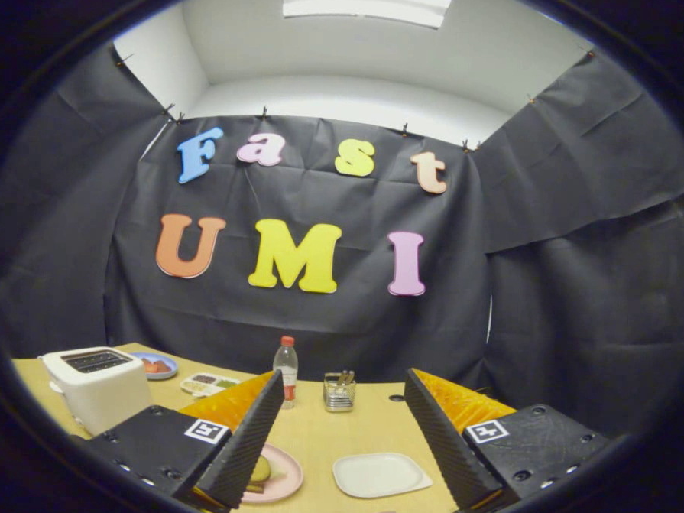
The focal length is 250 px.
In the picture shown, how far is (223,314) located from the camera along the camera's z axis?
88.9cm

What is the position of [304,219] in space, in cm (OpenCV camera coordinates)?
(-16.1, -18.4, 103.8)

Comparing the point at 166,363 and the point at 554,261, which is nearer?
the point at 166,363

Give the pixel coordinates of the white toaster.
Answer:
(98,384)

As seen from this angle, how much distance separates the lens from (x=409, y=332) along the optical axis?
3.206 ft

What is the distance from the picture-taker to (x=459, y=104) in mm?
1320

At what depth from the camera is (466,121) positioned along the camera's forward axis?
128.0cm

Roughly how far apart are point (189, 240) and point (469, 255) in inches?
50.60

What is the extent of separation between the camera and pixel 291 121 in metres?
1.121

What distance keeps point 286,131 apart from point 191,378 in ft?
4.317

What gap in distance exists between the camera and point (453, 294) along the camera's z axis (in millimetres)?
1011

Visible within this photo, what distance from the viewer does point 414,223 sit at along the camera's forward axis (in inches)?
42.83

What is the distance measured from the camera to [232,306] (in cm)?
90.6

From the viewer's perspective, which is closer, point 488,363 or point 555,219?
point 555,219

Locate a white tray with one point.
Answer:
(380, 474)

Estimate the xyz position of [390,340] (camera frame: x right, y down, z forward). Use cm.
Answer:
(19.8, 40.2, 96.0)

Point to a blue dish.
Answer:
(157, 365)

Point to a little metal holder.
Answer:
[339,392]

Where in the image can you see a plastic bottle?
(286, 369)

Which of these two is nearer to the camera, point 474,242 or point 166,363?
point 166,363

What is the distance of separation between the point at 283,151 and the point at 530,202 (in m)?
1.167

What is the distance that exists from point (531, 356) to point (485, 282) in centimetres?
47.6

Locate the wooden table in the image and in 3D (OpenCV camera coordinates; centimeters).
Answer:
(316,434), at (-6.0, 42.8, 38.1)
